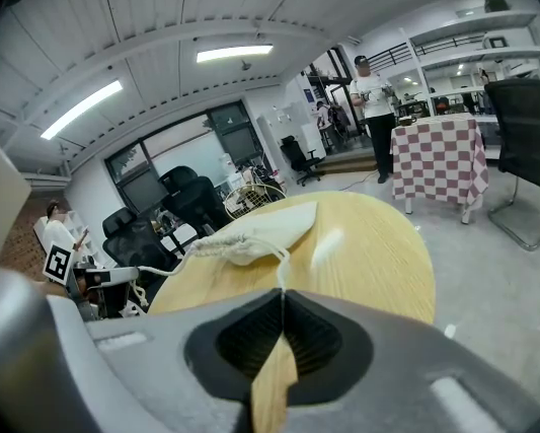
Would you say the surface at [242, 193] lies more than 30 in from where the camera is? Yes.
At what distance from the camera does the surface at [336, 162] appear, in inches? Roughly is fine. 144 in.
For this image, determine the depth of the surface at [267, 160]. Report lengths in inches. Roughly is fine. 172 in.
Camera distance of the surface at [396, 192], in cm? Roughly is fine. 112 cm.
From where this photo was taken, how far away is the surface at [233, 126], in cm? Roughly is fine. 390 cm.
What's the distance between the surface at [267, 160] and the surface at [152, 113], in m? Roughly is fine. 3.20 m.
